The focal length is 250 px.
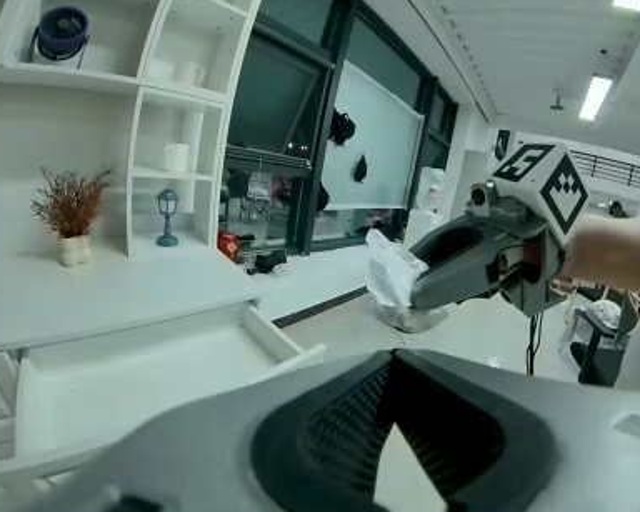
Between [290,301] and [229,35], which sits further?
[290,301]

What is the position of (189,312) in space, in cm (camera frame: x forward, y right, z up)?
(58.5, -30.9, -13.4)

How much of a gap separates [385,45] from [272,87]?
144.4cm

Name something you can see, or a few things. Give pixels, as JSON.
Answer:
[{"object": "plant", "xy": [69, 210]}]

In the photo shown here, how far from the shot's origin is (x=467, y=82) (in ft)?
8.238

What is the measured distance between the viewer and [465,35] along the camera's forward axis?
1819 millimetres

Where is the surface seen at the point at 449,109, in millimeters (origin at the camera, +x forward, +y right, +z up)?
(3135, 1910, 2281)

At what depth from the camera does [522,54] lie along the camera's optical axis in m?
1.670

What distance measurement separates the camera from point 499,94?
278.2 cm

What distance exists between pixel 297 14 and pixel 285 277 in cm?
189.1

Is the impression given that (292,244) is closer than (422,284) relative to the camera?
No

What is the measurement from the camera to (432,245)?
22.4 centimetres

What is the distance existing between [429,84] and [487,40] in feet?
3.105

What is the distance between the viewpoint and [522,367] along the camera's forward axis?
1.370 metres

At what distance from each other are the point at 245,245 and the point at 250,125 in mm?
852

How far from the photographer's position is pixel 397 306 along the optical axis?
0.184 meters

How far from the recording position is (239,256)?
1.711 m
